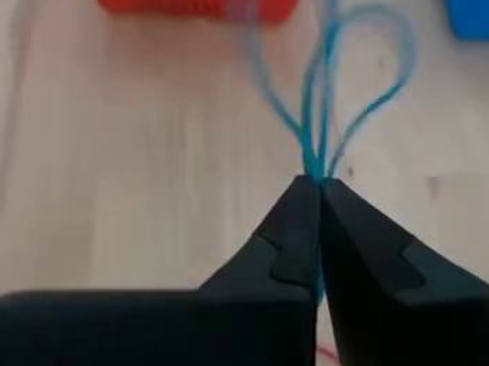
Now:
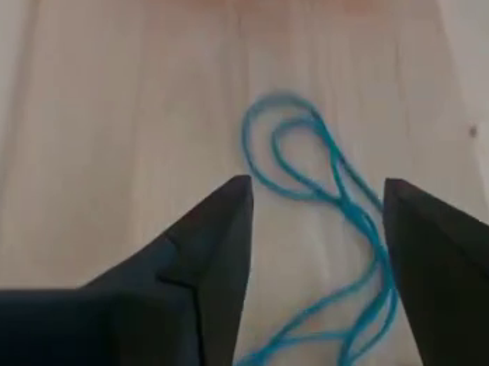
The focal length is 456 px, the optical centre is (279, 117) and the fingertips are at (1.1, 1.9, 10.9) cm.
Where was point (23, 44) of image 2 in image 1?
[10, 107]
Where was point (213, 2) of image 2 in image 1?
[159, 75]
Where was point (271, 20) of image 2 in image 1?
[203, 89]
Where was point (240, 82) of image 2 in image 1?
[178, 137]
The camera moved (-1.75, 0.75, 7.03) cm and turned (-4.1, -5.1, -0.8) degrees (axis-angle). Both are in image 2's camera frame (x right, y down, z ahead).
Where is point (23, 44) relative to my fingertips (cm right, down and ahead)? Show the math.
Match in image 1: (10, 107)
Lens distortion: small
Without the rotation = (10, 107) rotated by (4.1, 5.1, 0.8) degrees = (61, 72)
Shift in x = 61 - 23 = 38 px
Pixels from centre = 61 - 279 = -218 px
Depth = (focal length × move right - pixels from centre × move ahead) / shift = (456 × (-1.75) - (-218) × 7.03) / 38 = (-798 - (-1532.54)) / 38 = 734.54 / 38 = 19.3 cm
Right of the camera ≈ -11.0 cm
Down from the camera ≈ -3.1 cm
Offset = (right, down, depth) - fingertips = (-11.0, -3.1, 19.3) - (1.1, 1.9, 10.9) = (-12.1, -5.0, 8.4) cm
If I closed now, would that point be between the fingertips? no
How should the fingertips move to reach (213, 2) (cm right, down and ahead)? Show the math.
Match in image 1: (159, 75)
Lens distortion: small
Without the rotation = (159, 75) rotated by (4.1, 5.1, 0.8) degrees = (201, 42)
Shift in y = 42 - 2 = 40 px
Pixels from centre = 42 - 117 = -75 px
Depth = (focal length × move down - pixels from centre × move ahead) / shift = (456 × 0.75 - (-75) × 7.03) / 40 = (342 - (-527.25)) / 40 = 869.25 / 40 = 21.7 cm
Right of the camera = (x - centre x) × depth / focal length = (213 - 279) × 21.7 / 456 = -3.1 cm
Down from the camera = (y - centre y) × depth / focal length = (2 - 117) × 21.7 / 456 = -5.5 cm
Offset = (right, down, depth) - fingertips = (-3.1, -5.5, 21.7) - (1.1, 1.9, 10.9) = (-4.2, -7.4, 10.8) cm
If I closed now, would that point be between the fingertips? no
